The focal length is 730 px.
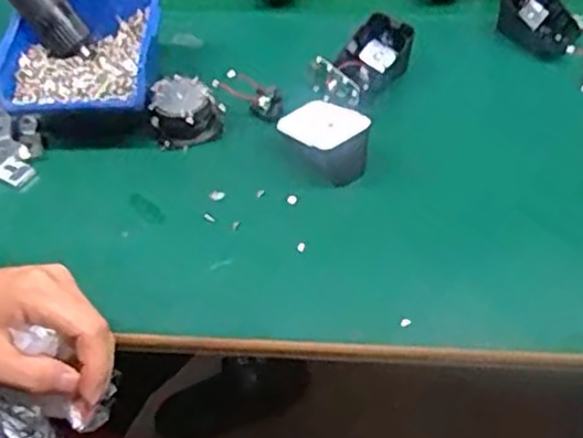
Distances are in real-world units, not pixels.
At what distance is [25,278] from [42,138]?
0.705 ft

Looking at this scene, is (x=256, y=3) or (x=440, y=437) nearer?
(x=256, y=3)

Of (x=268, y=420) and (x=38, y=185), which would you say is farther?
(x=268, y=420)

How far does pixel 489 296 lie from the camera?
1.563 feet

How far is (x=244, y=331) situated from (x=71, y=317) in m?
0.107

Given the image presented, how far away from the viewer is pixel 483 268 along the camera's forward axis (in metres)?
0.498

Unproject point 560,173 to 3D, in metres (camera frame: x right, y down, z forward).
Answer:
(0.205, -0.034, 0.556)

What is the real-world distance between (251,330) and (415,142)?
0.702 feet

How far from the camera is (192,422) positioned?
4.109ft

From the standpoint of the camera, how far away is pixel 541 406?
1.103 metres

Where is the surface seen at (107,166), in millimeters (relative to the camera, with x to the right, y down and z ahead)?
(-141, -39, 589)

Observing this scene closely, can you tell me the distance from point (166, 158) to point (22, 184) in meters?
0.110

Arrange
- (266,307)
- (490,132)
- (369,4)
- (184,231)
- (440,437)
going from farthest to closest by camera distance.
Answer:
(440,437) > (369,4) > (490,132) > (184,231) > (266,307)

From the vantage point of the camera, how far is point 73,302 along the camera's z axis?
16.65 inches

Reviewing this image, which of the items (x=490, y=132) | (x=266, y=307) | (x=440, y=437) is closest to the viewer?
(x=266, y=307)

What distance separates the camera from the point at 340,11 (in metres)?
0.724

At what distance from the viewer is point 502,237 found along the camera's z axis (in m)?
0.519

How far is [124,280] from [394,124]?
9.69 inches

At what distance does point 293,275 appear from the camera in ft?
1.632

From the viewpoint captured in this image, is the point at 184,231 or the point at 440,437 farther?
the point at 440,437

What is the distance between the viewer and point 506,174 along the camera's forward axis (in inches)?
21.91

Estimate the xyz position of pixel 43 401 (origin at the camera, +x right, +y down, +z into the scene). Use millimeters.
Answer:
(-142, 105, 421)
